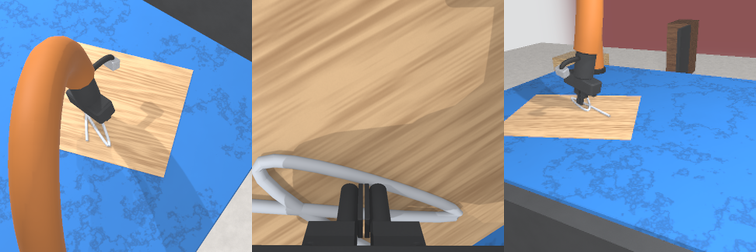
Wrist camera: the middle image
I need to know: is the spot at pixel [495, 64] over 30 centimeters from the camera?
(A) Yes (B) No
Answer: (B)
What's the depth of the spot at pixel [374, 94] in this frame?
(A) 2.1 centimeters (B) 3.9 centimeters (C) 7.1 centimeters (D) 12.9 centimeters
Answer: (D)
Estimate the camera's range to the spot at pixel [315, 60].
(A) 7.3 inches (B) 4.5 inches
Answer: (B)
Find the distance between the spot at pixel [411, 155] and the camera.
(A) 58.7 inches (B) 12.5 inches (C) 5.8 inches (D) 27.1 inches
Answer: (C)
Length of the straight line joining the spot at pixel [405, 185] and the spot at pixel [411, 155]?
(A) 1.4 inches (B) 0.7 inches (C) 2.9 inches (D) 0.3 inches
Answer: (B)
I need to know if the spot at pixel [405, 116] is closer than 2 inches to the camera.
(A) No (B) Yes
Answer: (A)
